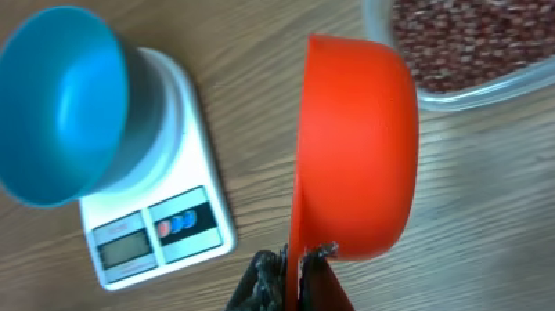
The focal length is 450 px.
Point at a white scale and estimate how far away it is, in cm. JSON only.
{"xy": [158, 228], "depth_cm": 41.0}
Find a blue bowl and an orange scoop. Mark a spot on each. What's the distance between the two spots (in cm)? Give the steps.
Blue bowl: pixel (72, 108), depth ≈ 43.8 cm
Orange scoop: pixel (357, 120), depth ≈ 10.2 cm
Offset in the image plane ≈ 23.6 cm
Depth offset = 43.8 - 10.2 = 33.6 cm
Distance = sqrt(offset in the image plane^2 + depth offset^2) = sqrt(23.6^2 + 33.6^2) = 41.1 cm
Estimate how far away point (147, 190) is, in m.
0.415
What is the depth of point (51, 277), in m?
0.478
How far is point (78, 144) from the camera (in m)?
0.432
